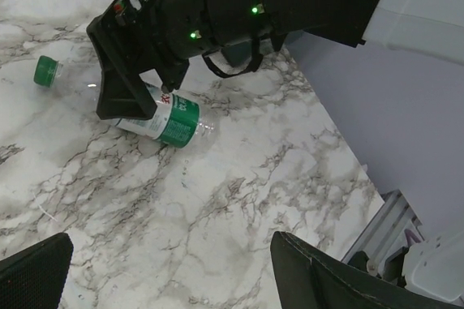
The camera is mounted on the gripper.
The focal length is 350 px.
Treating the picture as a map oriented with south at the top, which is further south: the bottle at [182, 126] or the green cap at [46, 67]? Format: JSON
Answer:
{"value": "the green cap"}
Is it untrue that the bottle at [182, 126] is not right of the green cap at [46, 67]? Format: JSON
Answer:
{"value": "yes"}
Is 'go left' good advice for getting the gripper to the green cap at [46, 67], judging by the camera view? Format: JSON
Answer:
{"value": "yes"}
